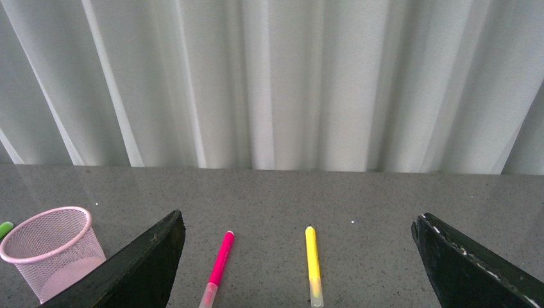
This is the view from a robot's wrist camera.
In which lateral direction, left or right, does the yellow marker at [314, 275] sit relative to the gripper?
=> Right
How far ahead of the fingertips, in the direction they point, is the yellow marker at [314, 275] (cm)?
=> 17.1 cm
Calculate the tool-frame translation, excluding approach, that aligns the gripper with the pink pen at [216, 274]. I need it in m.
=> 0.086 m left, then 0.255 m down
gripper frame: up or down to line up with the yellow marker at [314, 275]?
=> Down
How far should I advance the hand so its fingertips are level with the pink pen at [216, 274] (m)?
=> 0.175 m
